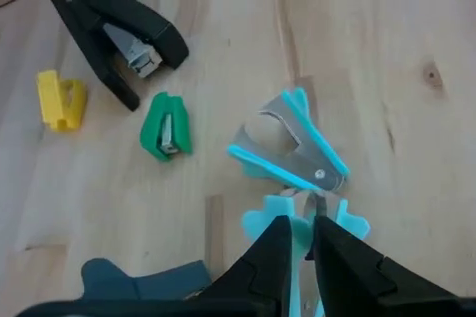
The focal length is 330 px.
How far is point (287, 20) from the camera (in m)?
0.214
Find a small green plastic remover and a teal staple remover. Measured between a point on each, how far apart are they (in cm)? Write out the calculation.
Small green plastic remover: pixel (164, 138), depth ≈ 18.4 cm
Teal staple remover: pixel (311, 169), depth ≈ 15.3 cm
Gap in the image plane ≈ 8.2 cm
Depth gap = 18.4 - 15.3 = 3.1 cm
Straight-line distance = √(gap in the image plane² + depth gap²) = √(8.2² + 3.1²) = 8.8 cm
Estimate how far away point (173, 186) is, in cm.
18.5
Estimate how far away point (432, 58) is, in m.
0.173
